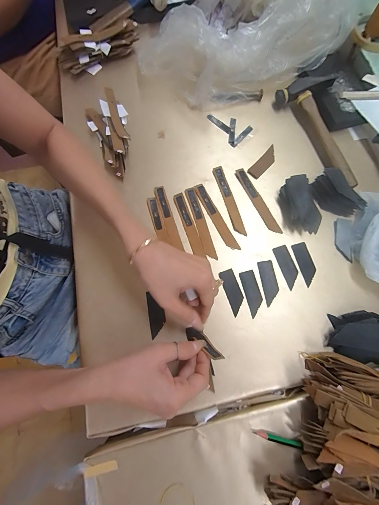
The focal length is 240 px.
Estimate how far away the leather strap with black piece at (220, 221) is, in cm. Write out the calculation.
Edge pixels: (196, 185), (234, 249)
True size ≈ 11.9 cm
Size in pixels = √((234 - 196)² + (249 - 185)²) = 74 px
Distance = focal length · true size / size in pixels = 240 · 11.9 / 74 = 38.6 cm
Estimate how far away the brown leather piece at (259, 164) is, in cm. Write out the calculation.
Edge pixels: (273, 146), (247, 173)
True size ≈ 6.6 cm
Size in pixels = √((273 - 247)² + (173 - 146)²) = 37 px
Distance = focal length · true size / size in pixels = 240 · 6.6 / 37 = 42.8 cm
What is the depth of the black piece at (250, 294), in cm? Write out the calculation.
Edge pixels: (240, 273), (254, 317)
True size ≈ 6.8 cm
Size in pixels = √((254 - 240)² + (317 - 273)²) = 46 px
Distance = focal length · true size / size in pixels = 240 · 6.8 / 46 = 35.5 cm
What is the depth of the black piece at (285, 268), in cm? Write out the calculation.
Edge pixels: (273, 248), (292, 290)
True size ≈ 6.8 cm
Size in pixels = √((292 - 273)² + (290 - 248)²) = 46 px
Distance = focal length · true size / size in pixels = 240 · 6.8 / 46 = 35.5 cm
